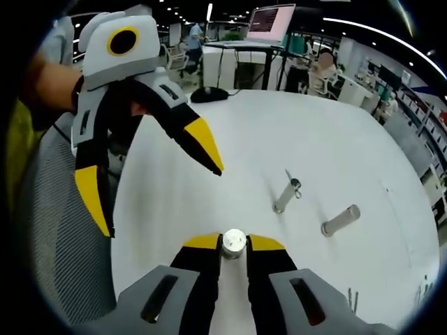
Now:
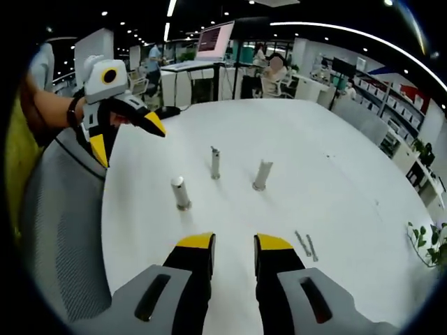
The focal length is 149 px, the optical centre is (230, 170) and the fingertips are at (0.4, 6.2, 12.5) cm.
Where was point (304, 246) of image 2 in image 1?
[349, 302]
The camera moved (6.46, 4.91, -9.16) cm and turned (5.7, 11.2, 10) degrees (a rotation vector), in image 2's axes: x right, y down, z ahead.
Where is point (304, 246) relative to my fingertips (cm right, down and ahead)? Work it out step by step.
Match in image 1: (349, 302)
Lens distortion: too large to triangulate
Estimated depth ≈ 19.2 cm
Right of the camera ≈ 11.7 cm
Down from the camera ≈ 12.2 cm
From the fingertips = (right, down, depth) − fingertips = (11.7, 12.2, 19.2) − (0.4, 6.2, 12.5) = (11.3, 6.0, 6.7) cm
Between the fingers? no
